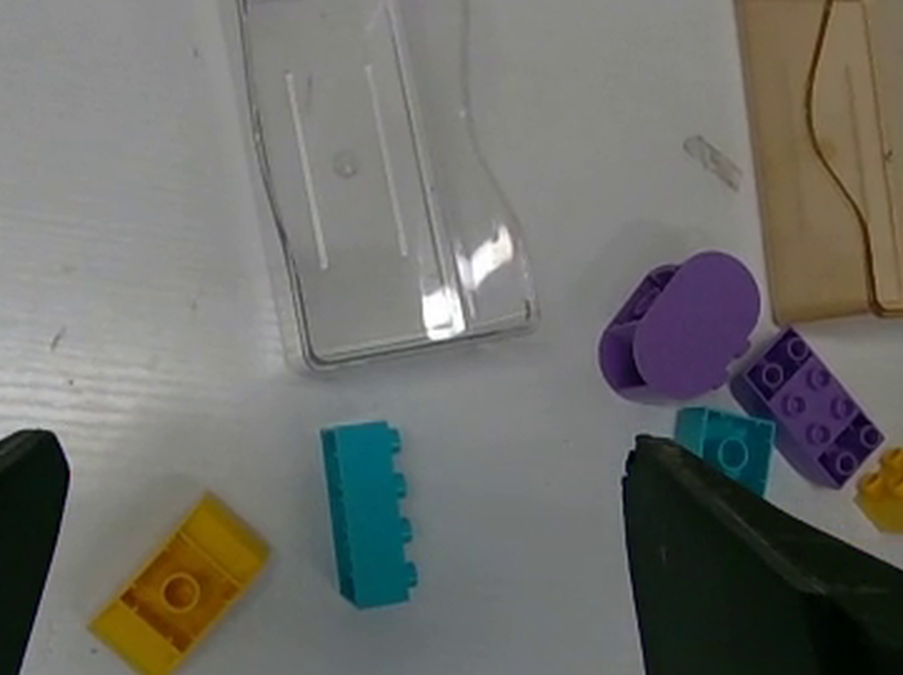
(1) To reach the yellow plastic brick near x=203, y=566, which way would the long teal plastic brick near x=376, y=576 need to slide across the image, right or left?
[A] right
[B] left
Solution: [B] left
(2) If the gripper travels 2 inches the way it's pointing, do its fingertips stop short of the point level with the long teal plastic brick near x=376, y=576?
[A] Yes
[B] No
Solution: [A] Yes
